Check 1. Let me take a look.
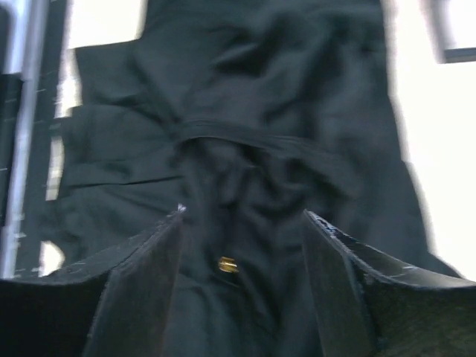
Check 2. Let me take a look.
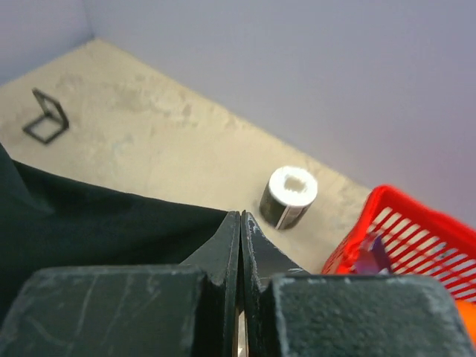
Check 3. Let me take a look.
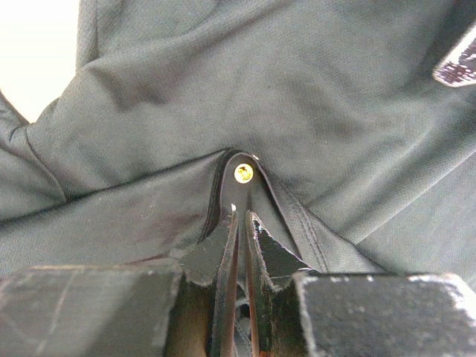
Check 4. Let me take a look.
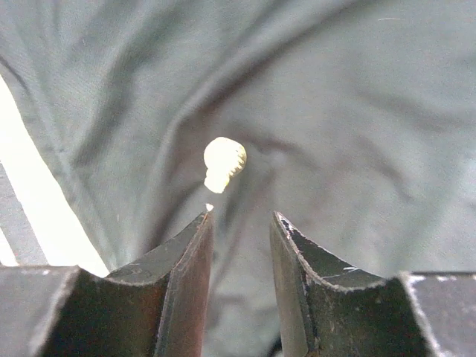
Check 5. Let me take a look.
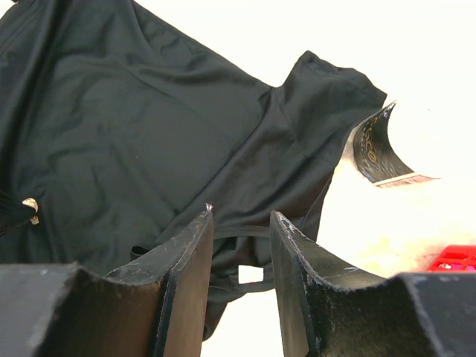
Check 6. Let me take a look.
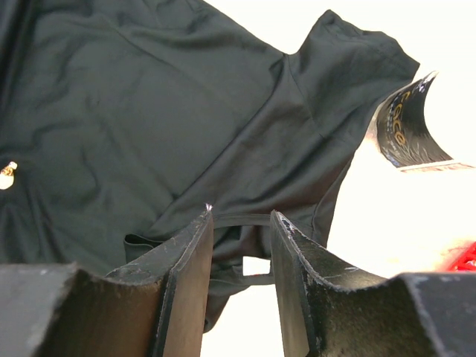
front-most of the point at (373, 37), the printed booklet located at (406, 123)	the printed booklet located at (406, 123)
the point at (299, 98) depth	12.8 inches
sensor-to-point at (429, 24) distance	13.6 inches
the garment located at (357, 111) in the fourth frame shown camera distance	6.4 inches
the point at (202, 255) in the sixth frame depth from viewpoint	4.4 inches
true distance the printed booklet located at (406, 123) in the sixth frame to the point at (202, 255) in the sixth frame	10.0 inches
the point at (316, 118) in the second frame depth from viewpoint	27.3 inches
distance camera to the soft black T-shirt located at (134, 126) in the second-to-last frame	15.2 inches
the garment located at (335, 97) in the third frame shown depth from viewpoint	6.5 inches
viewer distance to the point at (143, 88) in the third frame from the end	6.1 inches
